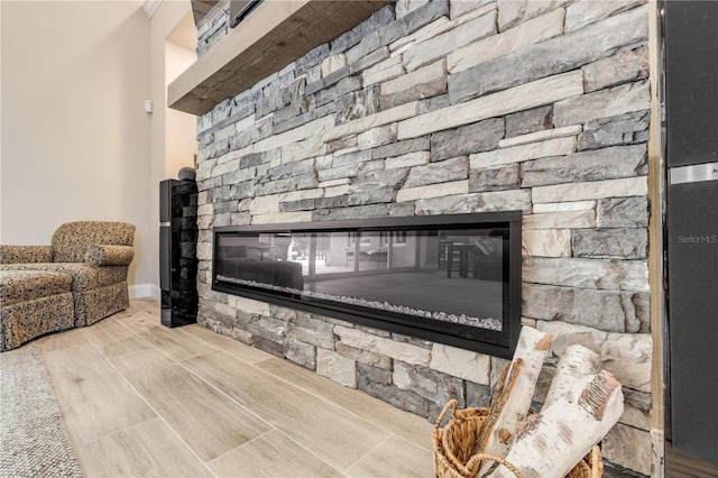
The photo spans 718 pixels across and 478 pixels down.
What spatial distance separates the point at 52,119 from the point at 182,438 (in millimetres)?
3509

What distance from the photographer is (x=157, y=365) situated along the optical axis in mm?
1797

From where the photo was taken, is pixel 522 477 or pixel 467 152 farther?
pixel 467 152

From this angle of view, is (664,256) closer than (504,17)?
Yes

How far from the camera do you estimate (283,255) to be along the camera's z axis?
1.91 m

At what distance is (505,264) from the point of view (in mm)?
1098

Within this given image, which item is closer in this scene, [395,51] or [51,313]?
[395,51]

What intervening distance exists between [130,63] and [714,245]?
4.69m

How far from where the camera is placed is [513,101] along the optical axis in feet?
3.58

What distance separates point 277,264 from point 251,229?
0.29 m

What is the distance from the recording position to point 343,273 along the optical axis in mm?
1586

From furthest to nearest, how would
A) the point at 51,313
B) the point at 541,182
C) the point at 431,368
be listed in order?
the point at 51,313, the point at 431,368, the point at 541,182

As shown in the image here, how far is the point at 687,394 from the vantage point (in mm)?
649

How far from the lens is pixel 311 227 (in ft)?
5.55

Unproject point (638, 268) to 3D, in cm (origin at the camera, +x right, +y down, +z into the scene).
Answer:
(73, 8, 89)

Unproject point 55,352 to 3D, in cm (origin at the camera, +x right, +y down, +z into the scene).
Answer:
(-175, 66, 199)

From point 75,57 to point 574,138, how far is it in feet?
14.2

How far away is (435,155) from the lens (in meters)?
1.27

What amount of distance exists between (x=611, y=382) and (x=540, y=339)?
0.20 metres

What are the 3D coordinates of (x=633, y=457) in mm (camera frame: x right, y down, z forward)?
(718, 571, 900)

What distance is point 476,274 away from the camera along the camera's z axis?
1171mm

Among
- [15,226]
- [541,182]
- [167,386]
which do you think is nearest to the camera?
[541,182]

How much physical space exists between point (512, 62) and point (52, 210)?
3992 mm
